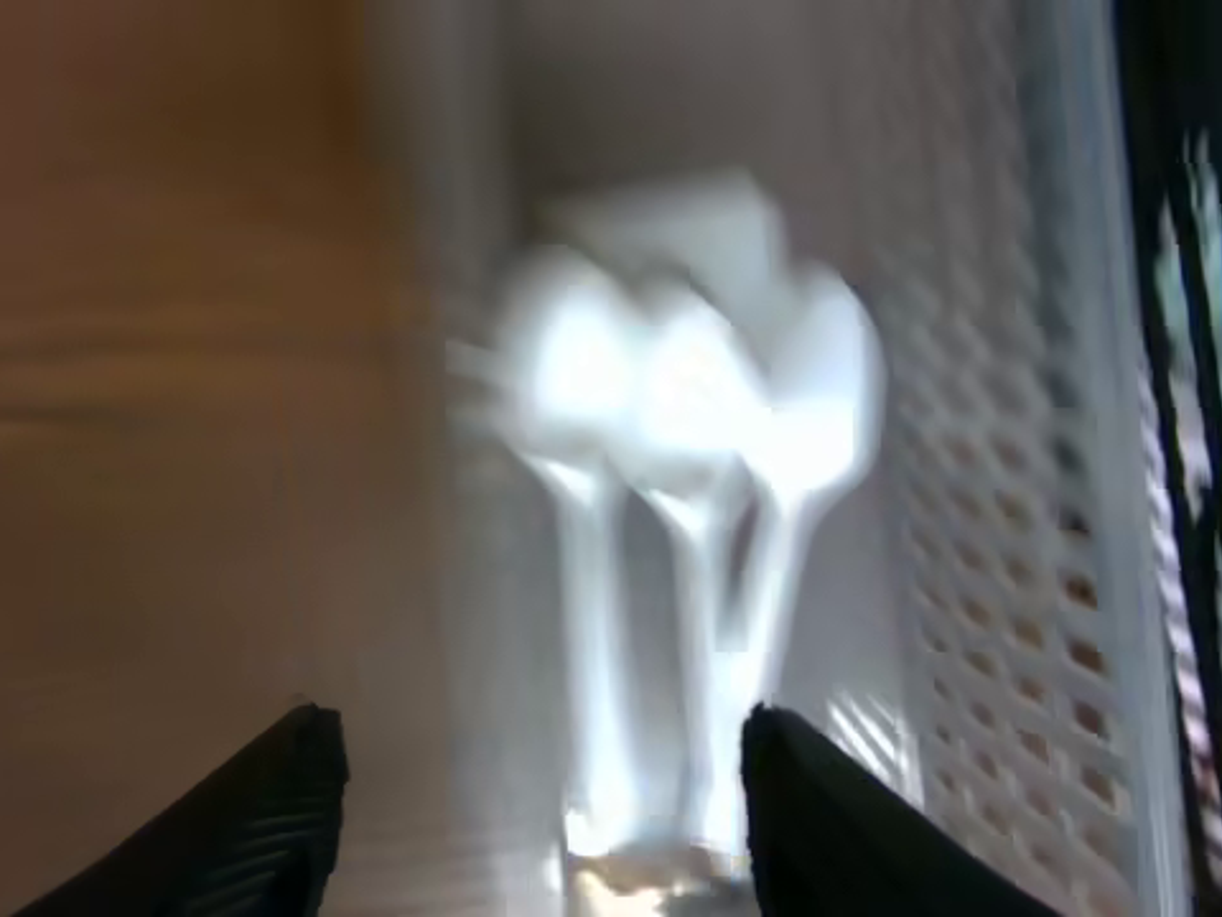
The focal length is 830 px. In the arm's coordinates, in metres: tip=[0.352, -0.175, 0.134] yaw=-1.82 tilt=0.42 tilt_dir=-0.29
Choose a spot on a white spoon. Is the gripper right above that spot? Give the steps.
White spoon: pixel (568, 332)
Going straight down, the gripper lands at: (522, 555)
Offset right in the picture ≈ 0.013 m
Offset up in the picture ≈ 0.065 m
Picture right, in the arm's axes = (cos(yaw), sin(yaw)) = (cos(-1.82), sin(-1.82)) = (-0.247, -0.969)
Picture up, in the arm's axes = (-sin(yaw), cos(yaw)) = (0.969, -0.247)
Move = offset right × picture right + offset up × picture up = 0.013 × (-0.247, -0.969) + 0.065 × (0.969, -0.247) = (0.060, -0.029) m
New position = tip + move = (0.352, -0.175) + (0.060, -0.029) = (0.412, -0.204) m
Length of the move = √(0.060² + (-0.029)²) = 0.067 m
Lined up (within 0.02 m)? 0.067 ≥ 0.02, so no
